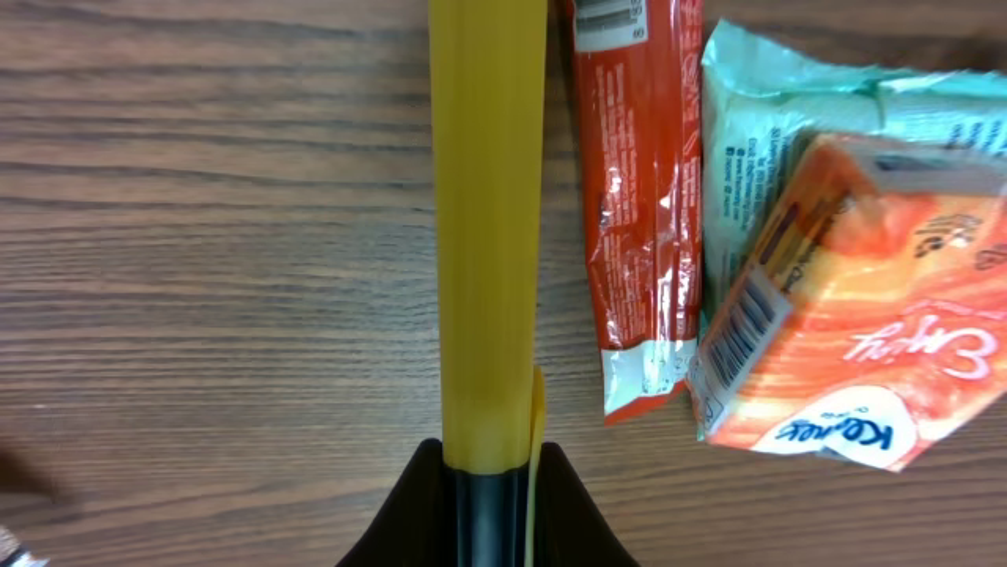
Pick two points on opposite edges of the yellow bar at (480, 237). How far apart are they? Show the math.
Actual size: about 1.2 cm
Opposite edges: (438, 237), (537, 237)
Size in pixels = 537 - 438 = 99 px
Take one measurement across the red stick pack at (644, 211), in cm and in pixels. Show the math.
Actual size: about 2.7 cm
Opposite edges: (584, 211), (699, 211)
Size in pixels = 699 - 584 = 115 px
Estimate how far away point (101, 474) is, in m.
0.190
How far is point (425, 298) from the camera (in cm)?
15.1
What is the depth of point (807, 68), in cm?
9.7
